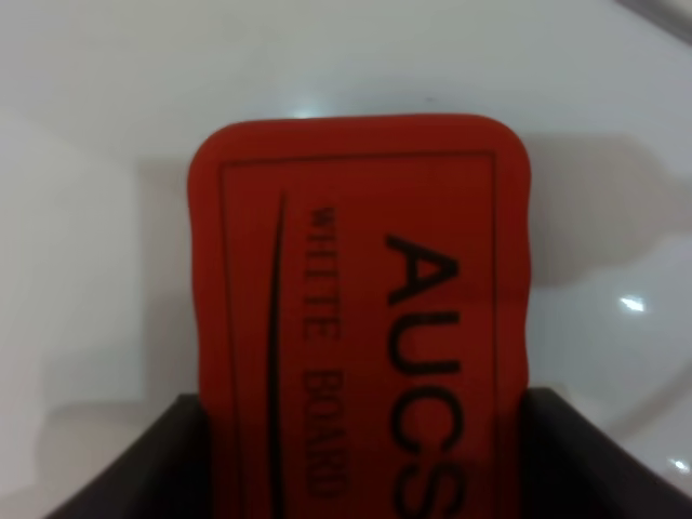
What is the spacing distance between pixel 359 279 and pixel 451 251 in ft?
0.052

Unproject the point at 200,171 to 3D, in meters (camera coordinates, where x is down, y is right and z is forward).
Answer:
(-0.014, -0.023, 0.104)

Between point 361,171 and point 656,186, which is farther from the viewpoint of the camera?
point 656,186

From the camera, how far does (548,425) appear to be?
102 millimetres

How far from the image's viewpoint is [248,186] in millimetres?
106

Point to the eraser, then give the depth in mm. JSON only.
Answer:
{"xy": [357, 271], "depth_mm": 108}

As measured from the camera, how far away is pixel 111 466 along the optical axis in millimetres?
93

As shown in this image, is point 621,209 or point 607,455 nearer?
point 607,455

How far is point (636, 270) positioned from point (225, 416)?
85mm

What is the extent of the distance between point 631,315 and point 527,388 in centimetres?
3.6

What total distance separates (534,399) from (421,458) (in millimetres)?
22

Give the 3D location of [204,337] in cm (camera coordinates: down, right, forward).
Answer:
(1.3, -2.4, 10.8)

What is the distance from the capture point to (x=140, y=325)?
0.123 metres

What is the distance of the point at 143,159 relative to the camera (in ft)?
0.381

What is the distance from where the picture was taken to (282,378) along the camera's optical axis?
110 mm

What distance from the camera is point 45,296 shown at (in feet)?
0.395

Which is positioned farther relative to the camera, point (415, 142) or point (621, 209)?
point (621, 209)

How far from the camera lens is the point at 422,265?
10.9cm
